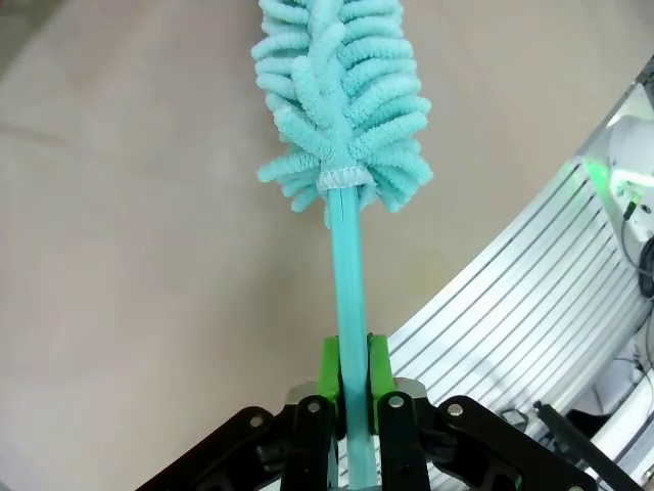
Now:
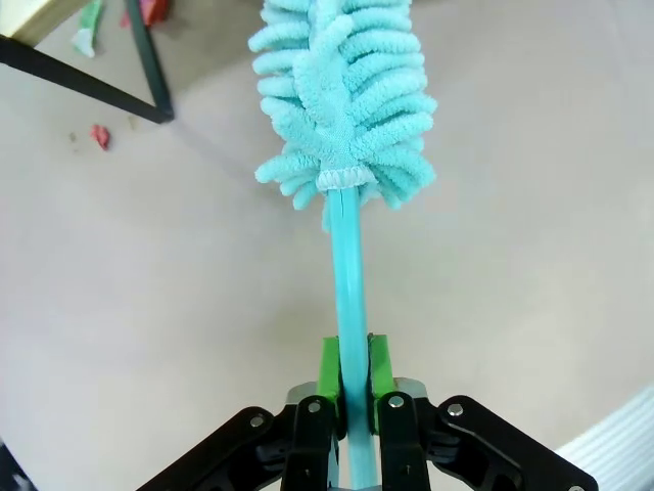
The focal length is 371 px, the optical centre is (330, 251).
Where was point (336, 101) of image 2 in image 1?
moved
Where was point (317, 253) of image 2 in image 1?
[95, 167]
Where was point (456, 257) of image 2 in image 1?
[207, 122]
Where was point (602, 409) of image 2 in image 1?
[474, 236]
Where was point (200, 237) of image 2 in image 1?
[21, 194]
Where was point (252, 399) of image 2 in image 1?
[99, 316]
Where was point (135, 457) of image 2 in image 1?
[53, 414]
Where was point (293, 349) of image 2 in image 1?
[107, 256]
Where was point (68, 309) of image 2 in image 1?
out of view
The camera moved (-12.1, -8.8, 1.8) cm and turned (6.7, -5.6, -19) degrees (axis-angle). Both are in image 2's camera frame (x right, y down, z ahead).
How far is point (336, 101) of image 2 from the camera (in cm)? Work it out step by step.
Match in image 1: it moved, so can't triangulate
Depth ≈ 10.8 cm
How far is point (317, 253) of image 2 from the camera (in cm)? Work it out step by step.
Match in image 1: (95, 167)
Lens distortion: too large to triangulate
Depth ≈ 24.6 cm
